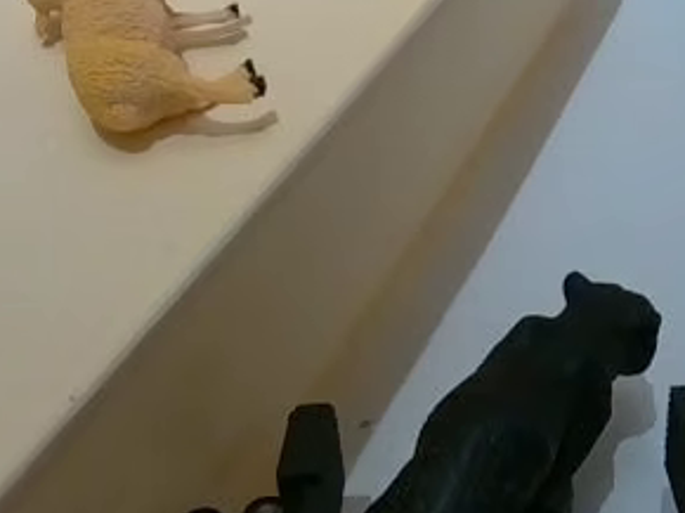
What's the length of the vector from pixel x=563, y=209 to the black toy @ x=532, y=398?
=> Somewhere around 99 millimeters.
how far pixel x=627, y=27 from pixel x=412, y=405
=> Around 161 millimeters, point to point.
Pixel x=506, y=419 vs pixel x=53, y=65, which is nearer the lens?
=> pixel x=506, y=419
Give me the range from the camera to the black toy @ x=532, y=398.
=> Around 167 millimeters.
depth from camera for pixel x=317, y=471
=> That's 162 millimeters.
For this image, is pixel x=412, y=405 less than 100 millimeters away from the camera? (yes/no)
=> no
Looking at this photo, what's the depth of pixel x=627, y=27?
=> Estimated at 302 millimeters.
